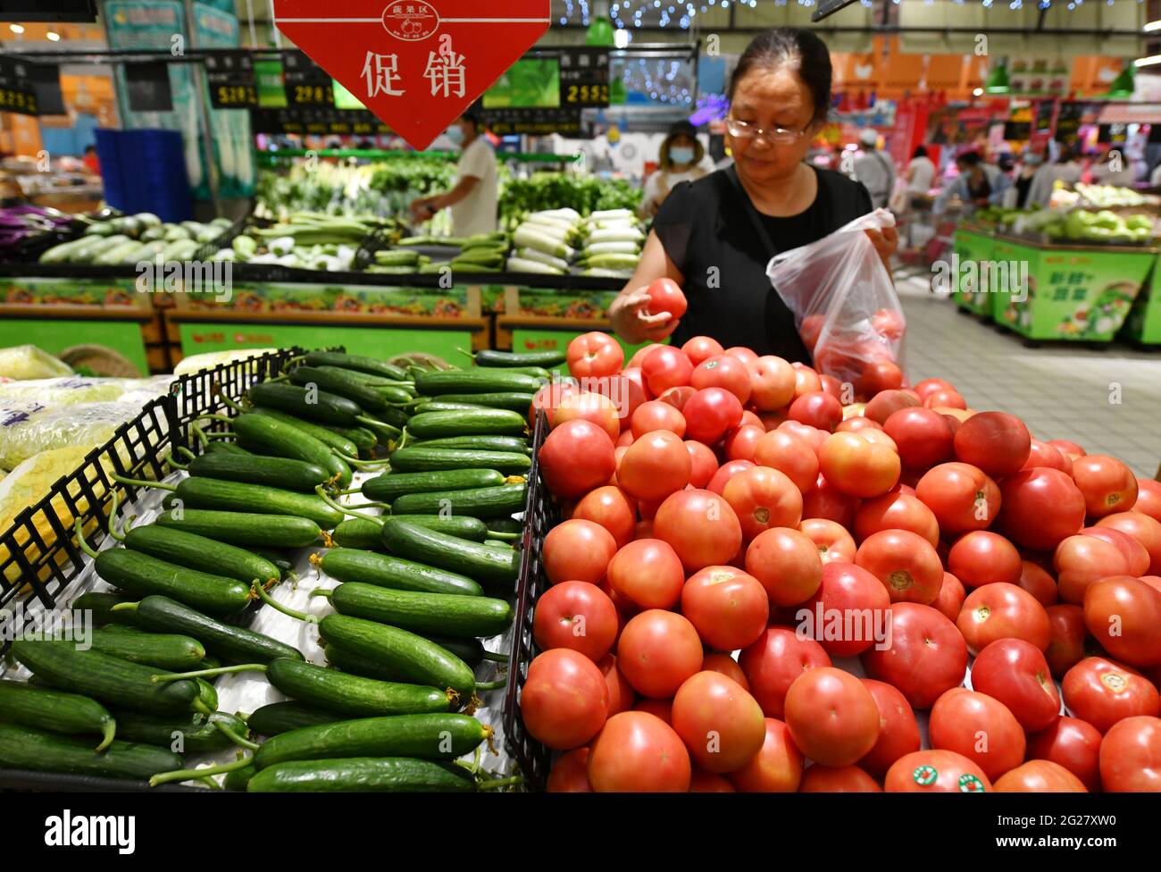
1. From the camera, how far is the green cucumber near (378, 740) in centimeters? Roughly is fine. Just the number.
53
